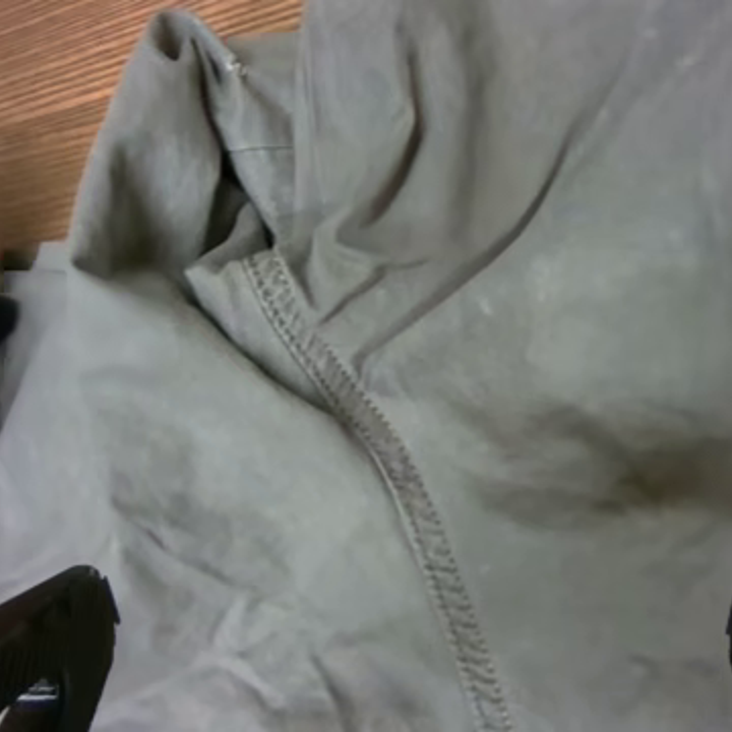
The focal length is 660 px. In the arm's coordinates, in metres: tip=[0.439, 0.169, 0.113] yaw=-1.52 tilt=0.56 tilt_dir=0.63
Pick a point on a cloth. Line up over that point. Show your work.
Cloth: at (564, 328)
Spot straight below the gripper: (546, 486)
Offset right in the image ≈ 0.005 m
Offset up in the image ≈ 0.051 m
Image right, in the arm's axes = (cos(yaw), sin(yaw)) = (cos(-1.52), sin(-1.52)) = (0.051, -0.999)
Image up, in the arm's axes = (-sin(yaw), cos(yaw)) = (0.999, 0.051)
Move = offset right × image right + offset up × image up = 0.005 × (0.051, -0.999) + 0.051 × (0.999, 0.051) = (0.051, -0.002) m
Goal = tip + move = (0.439, 0.169) + (0.051, -0.002) = (0.490, 0.167) m
Length of the move = √(0.051² + (-0.002)²) = 0.051 m
Lined up before the move (within 0.02 m)? 0.051 ≥ 0.02, so no
